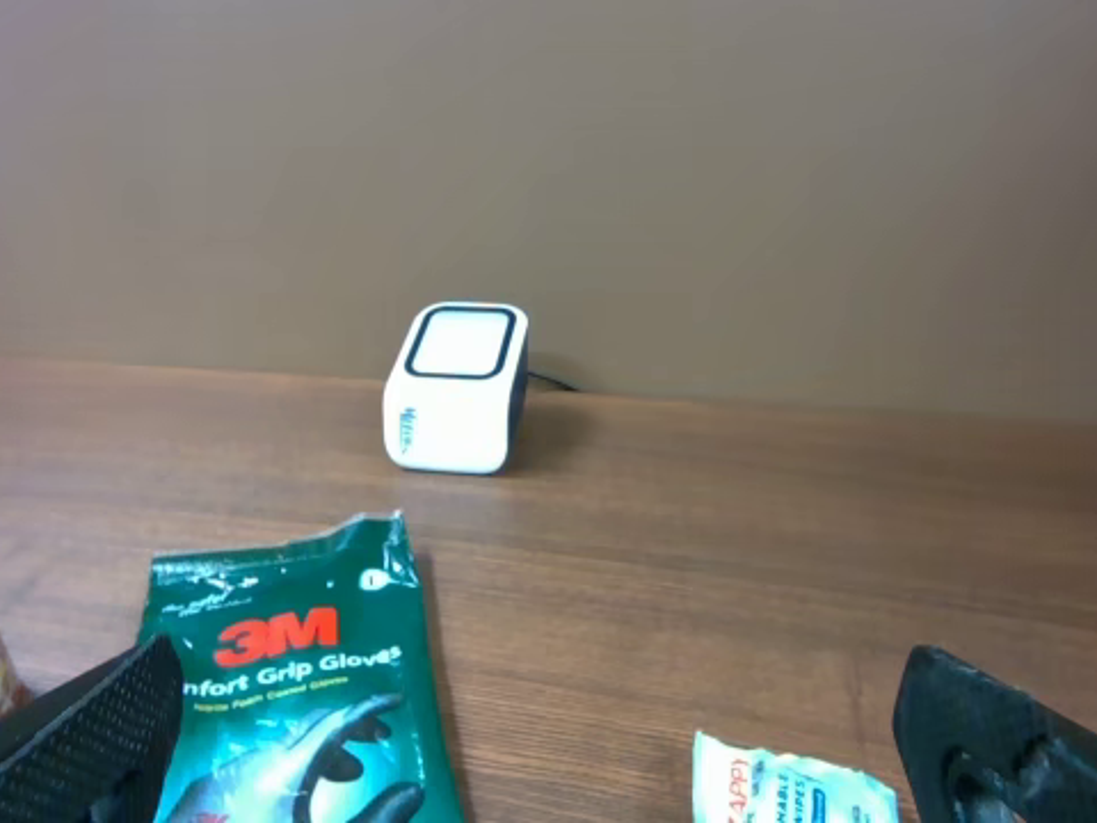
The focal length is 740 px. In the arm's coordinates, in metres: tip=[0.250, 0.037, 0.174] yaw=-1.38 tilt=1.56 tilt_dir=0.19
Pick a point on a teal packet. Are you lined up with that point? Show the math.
Teal packet: pixel (309, 746)
Where the gripper would land if it went straight down: below the picture
Gap right in the picture ≈ -0.093 m
Gap up in the picture ≈ 0.134 m
Picture right, in the arm's axes = (cos(yaw), sin(yaw)) = (cos(-1.38), sin(-1.38)) = (0.190, -0.982)
Picture up, in the arm's axes = (-sin(yaw), cos(yaw)) = (0.982, 0.190)
Move = gap right × picture right + gap up × picture up = -0.093 × (0.190, -0.982) + 0.134 × (0.982, 0.190) = (0.114, 0.117) m
Goal = tip + move = (0.250, 0.037) + (0.114, 0.117) = (0.364, 0.154) m
Distance to move = √(0.114² + 0.117²) = 0.163 m
Lined up (within 0.02 m)? 0.163 ≥ 0.02, so no
